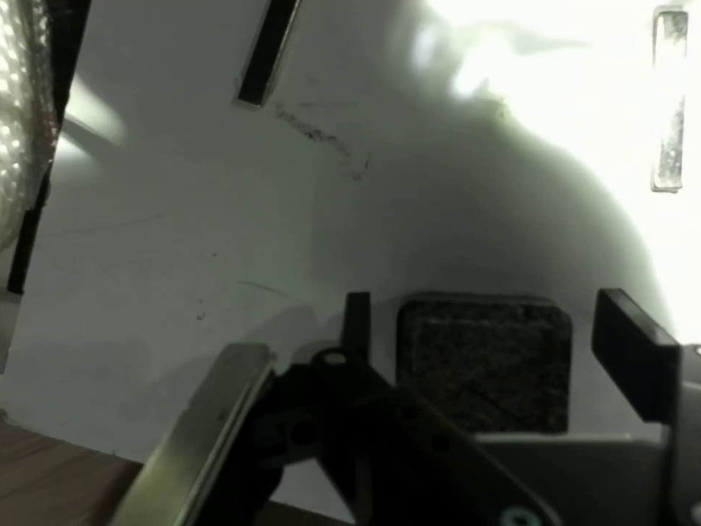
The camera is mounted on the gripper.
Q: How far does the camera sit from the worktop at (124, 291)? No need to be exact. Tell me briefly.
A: Depth: 20 centimetres.
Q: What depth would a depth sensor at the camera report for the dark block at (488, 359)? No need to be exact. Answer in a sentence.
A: It's about 16 centimetres away.
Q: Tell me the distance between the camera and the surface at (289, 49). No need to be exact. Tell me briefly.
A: About 20 centimetres.
